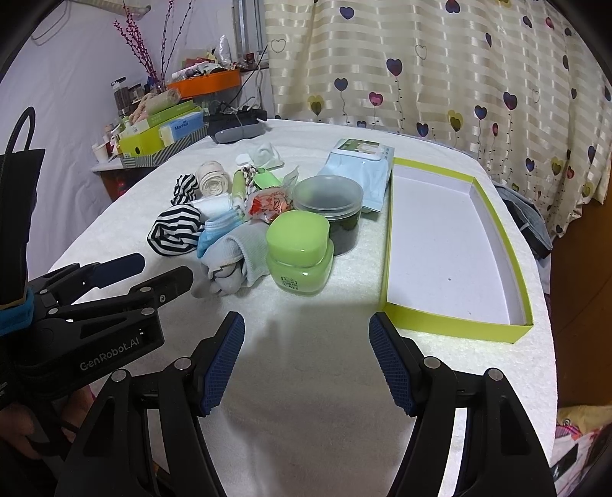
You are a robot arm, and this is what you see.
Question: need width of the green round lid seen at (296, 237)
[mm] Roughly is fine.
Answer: 47 millimeters

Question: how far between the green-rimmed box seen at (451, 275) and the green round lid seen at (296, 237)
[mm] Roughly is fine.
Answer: 165 millimeters

